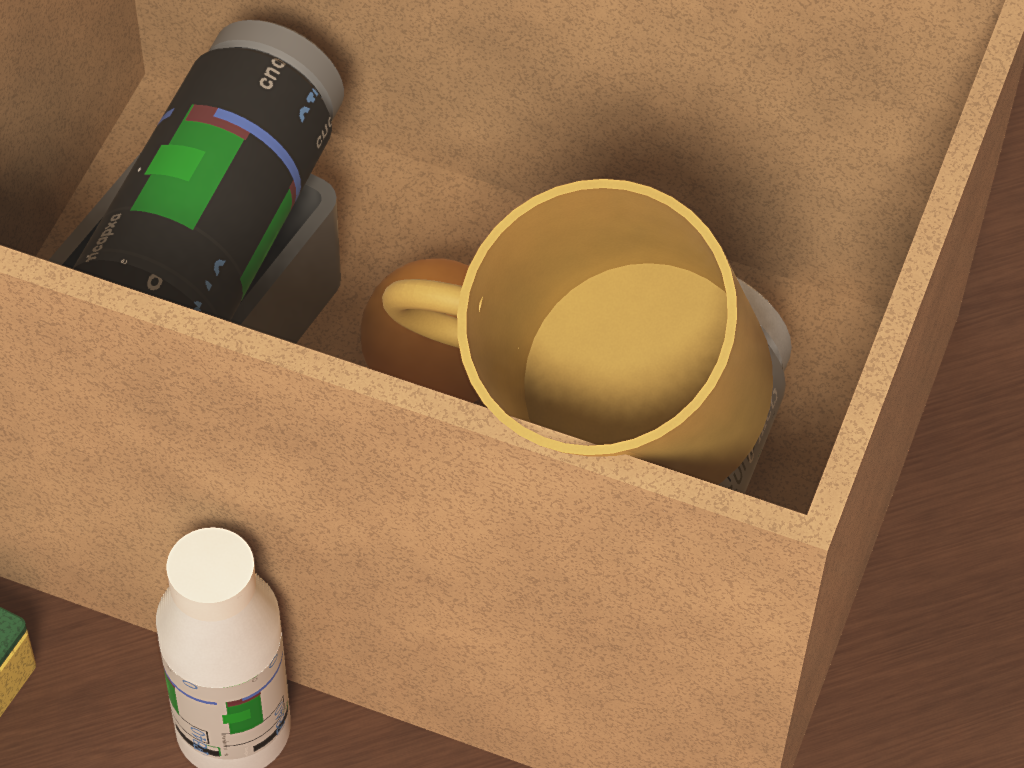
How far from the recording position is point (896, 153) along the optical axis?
109.9 cm

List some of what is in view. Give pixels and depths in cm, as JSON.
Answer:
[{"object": "bottle", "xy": [223, 654], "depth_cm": 98.6}]

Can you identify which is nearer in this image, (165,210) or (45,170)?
(165,210)

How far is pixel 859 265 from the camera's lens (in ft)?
3.819

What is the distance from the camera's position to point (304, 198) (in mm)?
1151

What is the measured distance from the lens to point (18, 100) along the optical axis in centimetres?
111.8

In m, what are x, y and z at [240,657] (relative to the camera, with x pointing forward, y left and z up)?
(0.989, 0.095, -0.096)

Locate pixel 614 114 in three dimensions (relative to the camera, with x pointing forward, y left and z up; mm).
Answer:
(1145, -42, 109)

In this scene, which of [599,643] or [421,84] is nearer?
[599,643]

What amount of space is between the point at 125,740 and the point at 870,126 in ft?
1.213

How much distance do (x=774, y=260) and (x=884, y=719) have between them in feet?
0.690

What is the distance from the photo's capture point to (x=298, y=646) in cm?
105.7

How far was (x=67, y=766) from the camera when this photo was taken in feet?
3.484

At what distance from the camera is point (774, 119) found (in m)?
1.110

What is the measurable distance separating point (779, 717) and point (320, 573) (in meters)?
0.171

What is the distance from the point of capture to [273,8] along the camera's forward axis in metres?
1.173

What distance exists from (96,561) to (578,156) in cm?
27.0

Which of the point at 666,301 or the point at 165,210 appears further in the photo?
the point at 165,210
